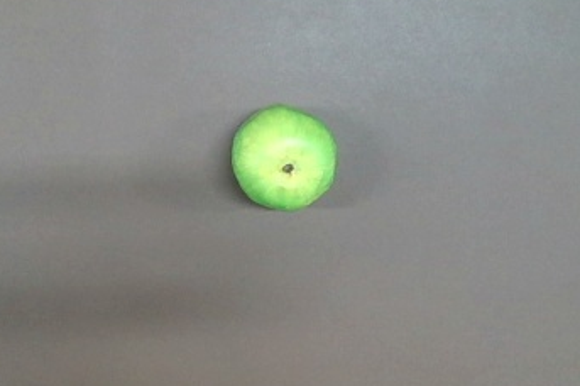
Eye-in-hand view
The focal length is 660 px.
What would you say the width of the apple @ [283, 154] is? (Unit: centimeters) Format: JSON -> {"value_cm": 7.5}
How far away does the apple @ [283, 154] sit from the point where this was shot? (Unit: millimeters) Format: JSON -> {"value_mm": 460}
